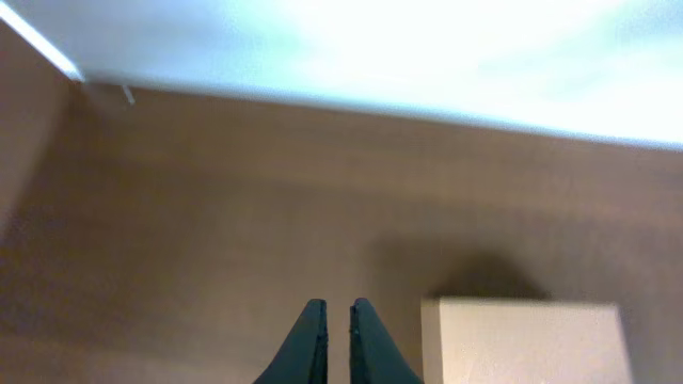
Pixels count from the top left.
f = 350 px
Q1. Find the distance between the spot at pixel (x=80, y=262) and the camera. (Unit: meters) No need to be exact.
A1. 0.52

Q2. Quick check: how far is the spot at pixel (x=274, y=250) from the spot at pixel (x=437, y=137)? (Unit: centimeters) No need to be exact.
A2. 33

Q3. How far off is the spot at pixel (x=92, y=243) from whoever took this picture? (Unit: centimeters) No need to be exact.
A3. 53

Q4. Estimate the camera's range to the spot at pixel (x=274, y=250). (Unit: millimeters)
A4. 528

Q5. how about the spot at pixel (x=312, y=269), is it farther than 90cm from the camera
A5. no

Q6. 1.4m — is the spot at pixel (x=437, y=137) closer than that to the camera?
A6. yes

